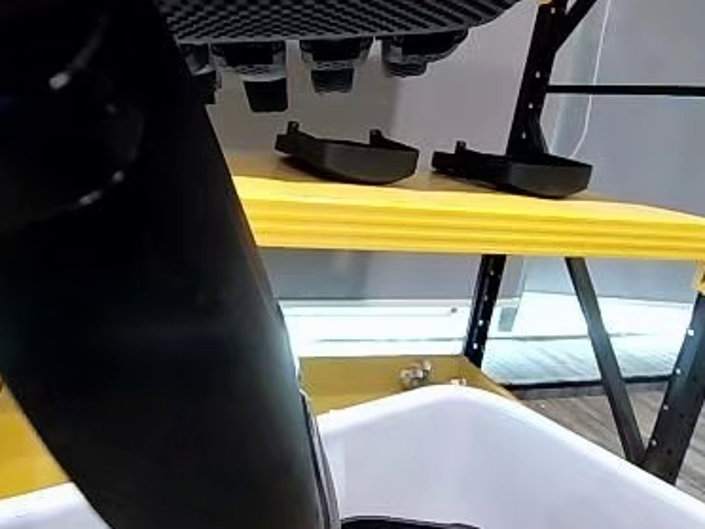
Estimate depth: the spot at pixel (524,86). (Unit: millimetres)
about 1019 mm
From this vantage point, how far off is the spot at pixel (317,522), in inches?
about 4.0 in
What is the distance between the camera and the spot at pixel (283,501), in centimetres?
about 8.9 cm
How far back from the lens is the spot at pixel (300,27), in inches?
about 3.2 in
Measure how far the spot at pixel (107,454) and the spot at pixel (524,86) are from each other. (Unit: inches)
about 41.5 in
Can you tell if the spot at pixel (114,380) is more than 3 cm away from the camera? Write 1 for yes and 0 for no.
1
